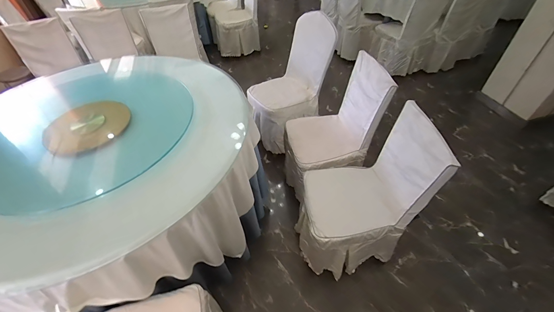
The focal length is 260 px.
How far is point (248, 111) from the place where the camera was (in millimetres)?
1316

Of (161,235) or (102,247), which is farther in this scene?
(102,247)

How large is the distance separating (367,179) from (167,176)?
101.9 cm

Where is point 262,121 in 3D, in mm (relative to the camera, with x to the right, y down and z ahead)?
(-107, -262, 1974)

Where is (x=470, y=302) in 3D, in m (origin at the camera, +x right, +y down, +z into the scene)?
(0.997, 0.753, 1.351)

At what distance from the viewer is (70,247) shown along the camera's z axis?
103.5 cm

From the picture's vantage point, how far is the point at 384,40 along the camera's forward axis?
8.389ft

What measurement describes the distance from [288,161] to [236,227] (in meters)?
0.633

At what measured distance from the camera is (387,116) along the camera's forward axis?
2347 mm

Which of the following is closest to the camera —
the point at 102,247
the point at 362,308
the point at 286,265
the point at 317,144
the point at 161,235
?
the point at 161,235

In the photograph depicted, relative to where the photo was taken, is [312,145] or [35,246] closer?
[35,246]

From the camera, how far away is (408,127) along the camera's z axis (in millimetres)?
1115

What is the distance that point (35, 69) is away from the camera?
214.6 centimetres

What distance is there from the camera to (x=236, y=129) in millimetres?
1268

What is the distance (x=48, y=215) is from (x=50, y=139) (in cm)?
34.7

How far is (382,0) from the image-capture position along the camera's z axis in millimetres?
2365

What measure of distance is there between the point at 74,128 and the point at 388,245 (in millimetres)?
1647

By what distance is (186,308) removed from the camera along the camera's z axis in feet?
3.364

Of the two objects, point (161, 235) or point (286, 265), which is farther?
point (286, 265)

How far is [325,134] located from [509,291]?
125.6cm

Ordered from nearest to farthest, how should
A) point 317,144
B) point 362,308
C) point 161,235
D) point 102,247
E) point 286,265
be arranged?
point 161,235
point 102,247
point 362,308
point 286,265
point 317,144

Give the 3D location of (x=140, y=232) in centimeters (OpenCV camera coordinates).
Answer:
(-61.4, 34.4, 118.4)

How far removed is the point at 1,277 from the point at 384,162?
156.3 centimetres
